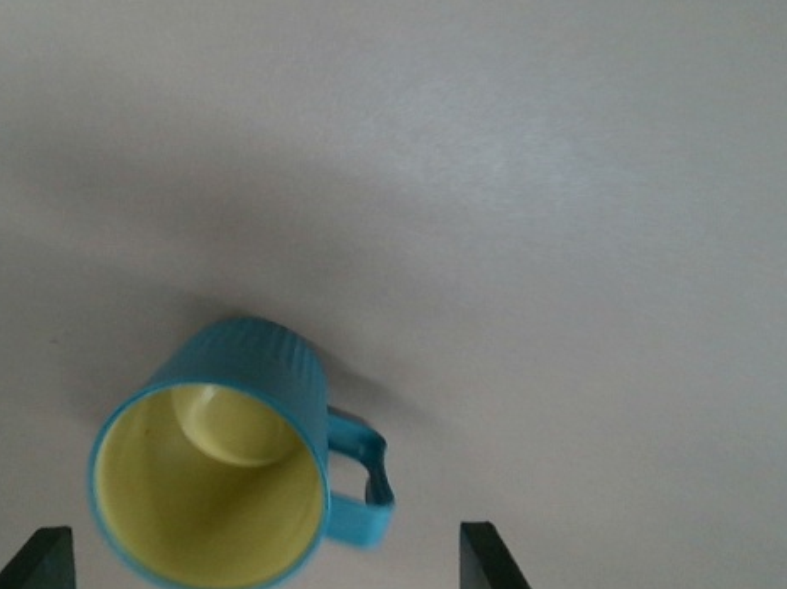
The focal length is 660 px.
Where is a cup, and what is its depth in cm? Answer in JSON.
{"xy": [214, 474], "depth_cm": 29.7}
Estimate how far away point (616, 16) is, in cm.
26.0
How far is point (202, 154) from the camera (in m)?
0.28
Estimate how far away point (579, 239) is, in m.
0.28
